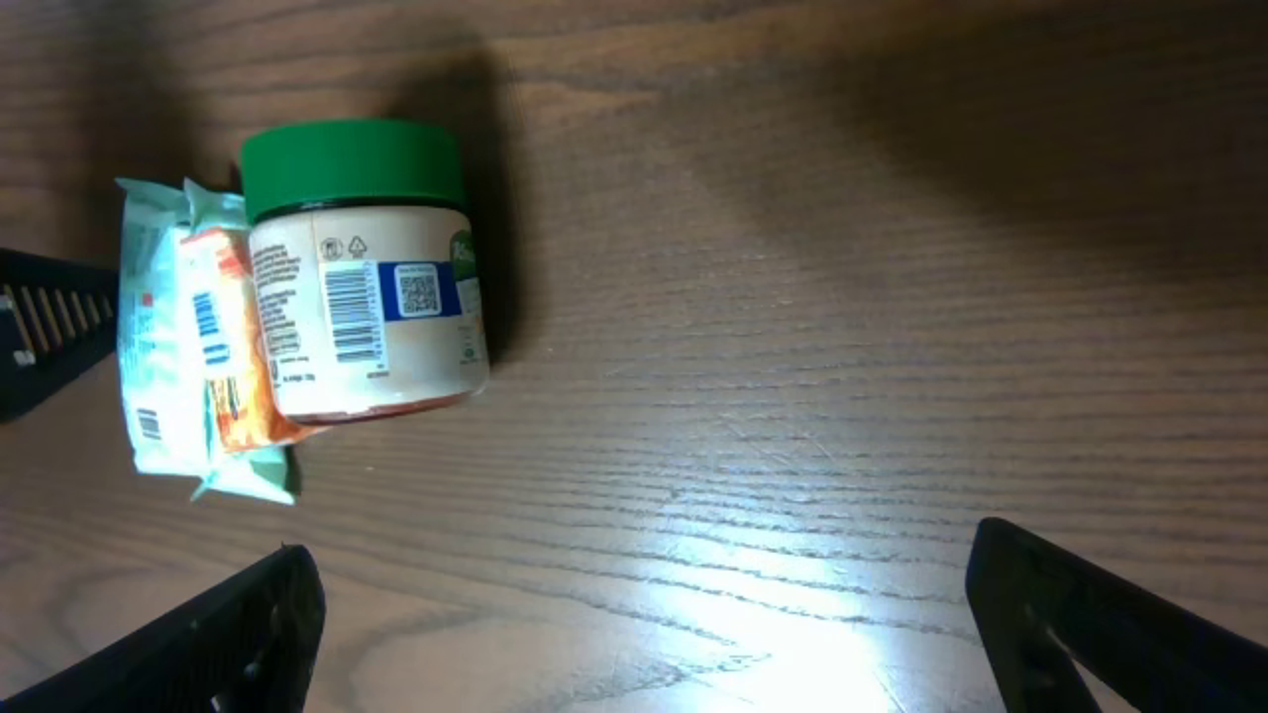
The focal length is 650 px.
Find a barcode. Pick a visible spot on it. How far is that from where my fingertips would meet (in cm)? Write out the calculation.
Where the fingertips would meet: pixel (626, 589), depth ~ 9.5 cm
Barcode: pixel (349, 284), depth ~ 17.7 cm
Forward = object depth - fingertip depth = 17.7 - 9.5 = 8.2 cm
Right of the fingertips ~ -7.7 cm
Down from the fingertips ~ -5.4 cm
Straight-line distance = sqrt(forward**2 + right**2 + down**2) = sqrt(8.2**2 + (-7.7)**2 + (-5.4)**2) = 12.5 cm
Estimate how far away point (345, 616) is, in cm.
27.8
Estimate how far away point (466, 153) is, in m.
0.23
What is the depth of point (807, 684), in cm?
20.7
